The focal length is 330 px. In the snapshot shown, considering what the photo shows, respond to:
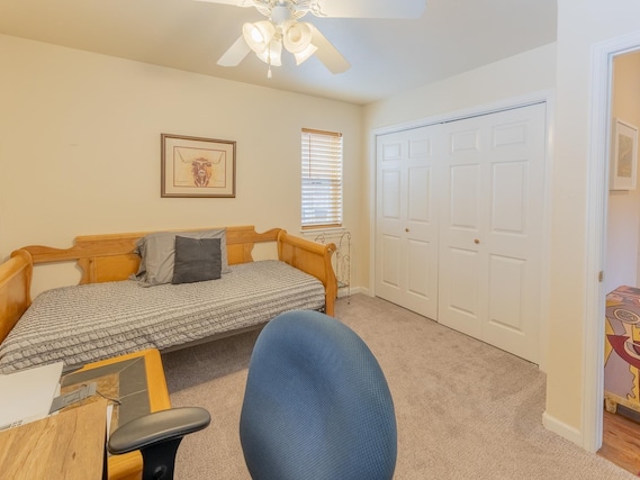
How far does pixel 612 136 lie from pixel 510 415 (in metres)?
1.77

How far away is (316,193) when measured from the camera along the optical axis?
383 cm

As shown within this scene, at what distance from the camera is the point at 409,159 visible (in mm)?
3480

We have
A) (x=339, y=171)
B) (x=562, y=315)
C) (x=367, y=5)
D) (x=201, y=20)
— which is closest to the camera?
(x=367, y=5)

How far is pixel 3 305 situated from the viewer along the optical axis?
191 centimetres

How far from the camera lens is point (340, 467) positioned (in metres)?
0.61

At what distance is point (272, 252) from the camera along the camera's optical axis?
3555mm

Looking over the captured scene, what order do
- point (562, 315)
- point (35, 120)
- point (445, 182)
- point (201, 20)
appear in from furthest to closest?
1. point (445, 182)
2. point (35, 120)
3. point (201, 20)
4. point (562, 315)

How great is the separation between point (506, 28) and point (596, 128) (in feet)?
3.33

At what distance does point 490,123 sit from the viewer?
2721 millimetres

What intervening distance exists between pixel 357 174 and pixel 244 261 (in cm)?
174

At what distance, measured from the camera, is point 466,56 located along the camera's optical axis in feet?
8.33

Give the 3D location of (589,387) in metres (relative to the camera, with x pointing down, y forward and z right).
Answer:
(0.72, 1.62, 1.32)

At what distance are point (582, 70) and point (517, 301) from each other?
1699 mm

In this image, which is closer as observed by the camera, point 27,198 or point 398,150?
point 27,198

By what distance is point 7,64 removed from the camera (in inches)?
91.8

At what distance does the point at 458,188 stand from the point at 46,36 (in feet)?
10.9

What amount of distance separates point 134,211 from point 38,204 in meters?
0.62

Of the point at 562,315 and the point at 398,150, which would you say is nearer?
the point at 562,315

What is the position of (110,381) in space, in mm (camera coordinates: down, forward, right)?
(603, 1439, -890)

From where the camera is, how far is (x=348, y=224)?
4.08 metres

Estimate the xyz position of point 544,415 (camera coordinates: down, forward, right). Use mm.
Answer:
(958, 1811, 1229)

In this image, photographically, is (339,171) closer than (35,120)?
No
